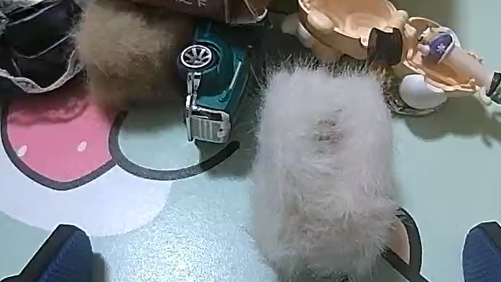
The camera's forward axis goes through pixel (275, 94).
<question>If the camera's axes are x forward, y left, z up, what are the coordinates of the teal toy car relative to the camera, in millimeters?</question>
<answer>(122, 16, 7)</answer>
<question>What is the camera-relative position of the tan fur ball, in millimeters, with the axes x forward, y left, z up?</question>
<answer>(131, 44, 14)</answer>
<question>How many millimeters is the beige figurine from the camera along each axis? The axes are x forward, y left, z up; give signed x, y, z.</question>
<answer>(141, -30, 25)</answer>
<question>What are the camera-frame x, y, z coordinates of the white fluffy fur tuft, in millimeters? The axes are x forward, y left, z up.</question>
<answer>(89, -10, -15)</answer>
